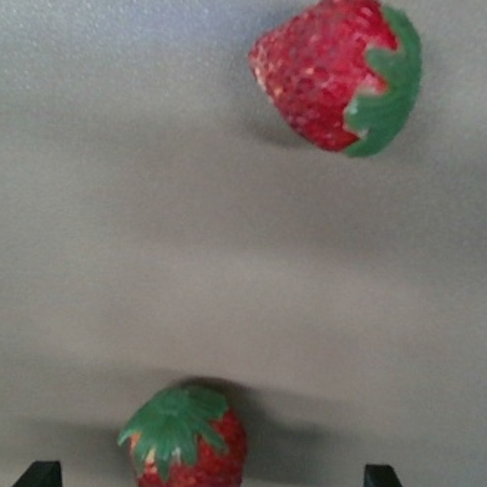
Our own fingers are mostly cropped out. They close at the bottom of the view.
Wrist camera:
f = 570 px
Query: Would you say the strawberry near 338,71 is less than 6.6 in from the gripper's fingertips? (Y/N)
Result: Y
